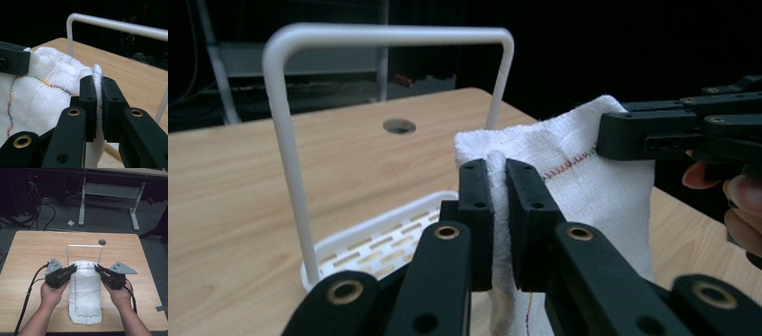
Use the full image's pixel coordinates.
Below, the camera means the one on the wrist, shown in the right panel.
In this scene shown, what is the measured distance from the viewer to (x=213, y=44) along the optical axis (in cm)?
121.3

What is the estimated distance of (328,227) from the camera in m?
0.285

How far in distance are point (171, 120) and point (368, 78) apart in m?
1.115

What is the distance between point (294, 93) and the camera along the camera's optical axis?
1855 mm

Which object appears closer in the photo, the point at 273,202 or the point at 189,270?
the point at 189,270

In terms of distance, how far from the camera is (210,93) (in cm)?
160.4

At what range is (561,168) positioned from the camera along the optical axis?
0.481 ft

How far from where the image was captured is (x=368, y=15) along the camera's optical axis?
1.931 m

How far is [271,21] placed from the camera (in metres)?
1.627

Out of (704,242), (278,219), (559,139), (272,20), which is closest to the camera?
(559,139)

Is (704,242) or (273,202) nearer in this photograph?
(273,202)

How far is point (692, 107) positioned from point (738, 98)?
2.3 centimetres

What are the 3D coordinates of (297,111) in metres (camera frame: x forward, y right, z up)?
(1.675, -0.929, 0.317)

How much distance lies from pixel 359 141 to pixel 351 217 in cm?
14.2

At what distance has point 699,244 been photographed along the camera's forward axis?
367mm

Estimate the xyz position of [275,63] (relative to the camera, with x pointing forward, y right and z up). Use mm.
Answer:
(126, -79, 44)

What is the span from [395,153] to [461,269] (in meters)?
0.362
